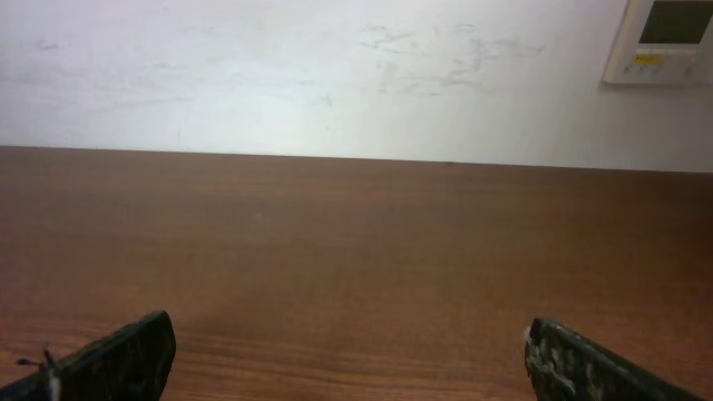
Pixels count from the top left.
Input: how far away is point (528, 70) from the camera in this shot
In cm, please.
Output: Looks like 54.9 cm.
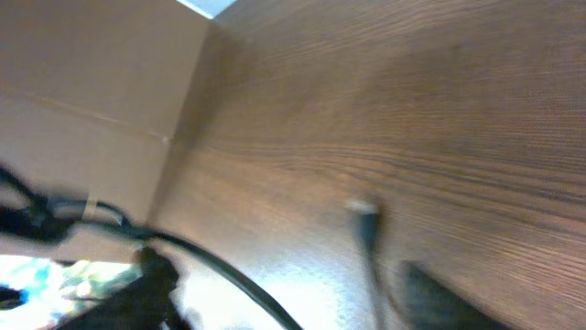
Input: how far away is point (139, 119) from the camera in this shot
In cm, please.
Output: Looks like 88.3 cm.
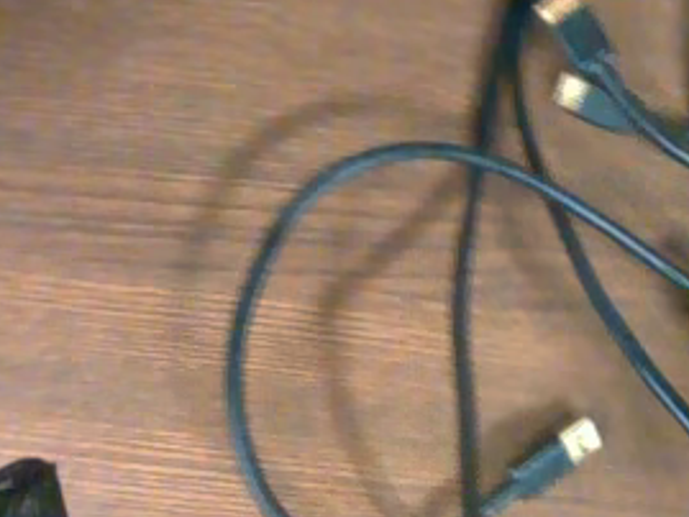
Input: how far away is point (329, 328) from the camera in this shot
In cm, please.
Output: Looks like 28.5 cm.
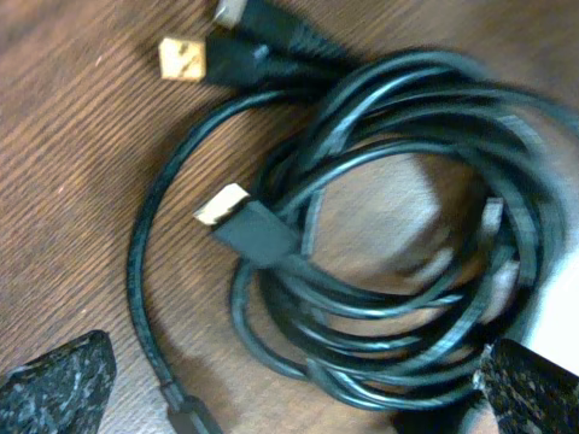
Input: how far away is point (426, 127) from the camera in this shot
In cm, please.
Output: Looks like 12.9 cm.
